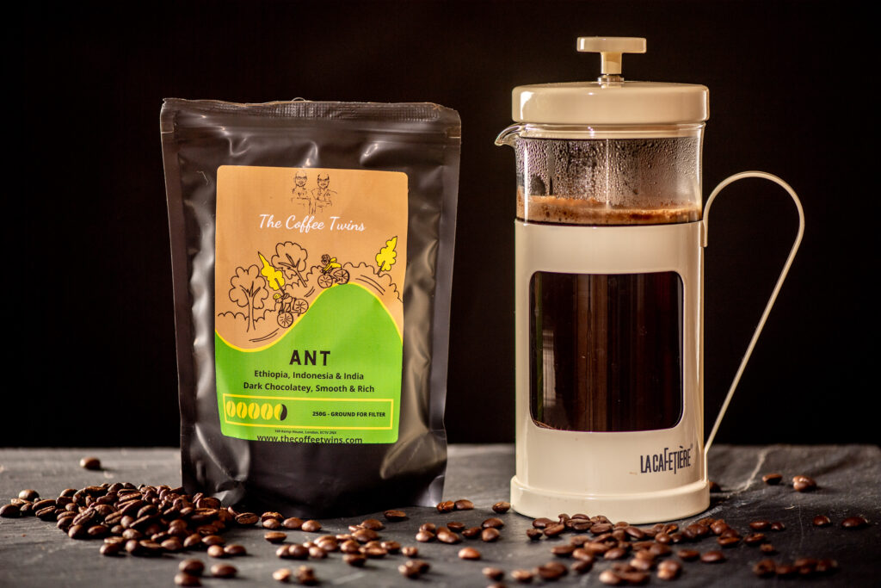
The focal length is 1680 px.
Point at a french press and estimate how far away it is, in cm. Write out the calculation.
Pixel: (613, 294)
Endpoints: (613, 37), (613, 516)
Apparent size = 516 - 37 = 479 px
Actual size ≈ 24.5 cm
Depth = focal length * actual size / apparent size = 1680 * 24.5 / 479 = 85.9 cm
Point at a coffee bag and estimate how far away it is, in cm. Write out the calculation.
Pixel: (312, 300)
Endpoints: (304, 102), (319, 515)
Apparent size = sqrt((319 - 304)^2 + (515 - 102)^2) = 413 px
Actual size ≈ 21.7 cm
Depth = focal length * actual size / apparent size = 1680 * 21.7 / 413 = 88.3 cm
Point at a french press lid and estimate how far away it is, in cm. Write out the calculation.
Pixel: (611, 95)
Endpoints: (514, 95), (707, 94)
Apparent size = sqrt((707 - 514)^2 + (95 - 94)^2) = 193 px
Actual size ≈ 9.7 cm
Depth = focal length * actual size / apparent size = 1680 * 9.7 / 193 = 84.4 cm
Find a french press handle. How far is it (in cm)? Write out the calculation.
Pixel: (775, 288)
Endpoints: (706, 452), (765, 172)
Apparent size = sqrt((765 - 706)^2 + (452 - 172)^2) = 286 px
Actual size ≈ 14.9 cm
Depth = focal length * actual size / apparent size = 1680 * 14.9 / 286 = 87.5 cm
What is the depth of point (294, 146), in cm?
87.8
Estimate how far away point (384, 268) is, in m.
0.882
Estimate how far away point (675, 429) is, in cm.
87.1
